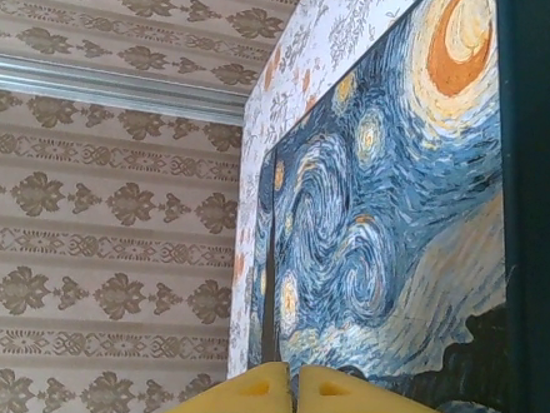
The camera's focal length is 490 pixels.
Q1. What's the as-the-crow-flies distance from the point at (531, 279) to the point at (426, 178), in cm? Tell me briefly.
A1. The point at (531, 279) and the point at (426, 178) sit about 3.1 centimetres from each other.

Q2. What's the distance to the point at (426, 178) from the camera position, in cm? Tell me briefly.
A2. Along the camera's viewing axis, the point at (426, 178) is 9.5 centimetres out.

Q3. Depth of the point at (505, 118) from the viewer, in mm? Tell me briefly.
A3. From the viewpoint of this photo, the point at (505, 118) is 74 millimetres away.

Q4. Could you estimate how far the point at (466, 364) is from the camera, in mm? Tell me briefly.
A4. Seen from the camera, the point at (466, 364) lies at a depth of 79 millimetres.

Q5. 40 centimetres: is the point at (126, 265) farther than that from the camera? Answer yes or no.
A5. yes

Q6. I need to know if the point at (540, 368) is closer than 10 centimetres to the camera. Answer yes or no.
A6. yes

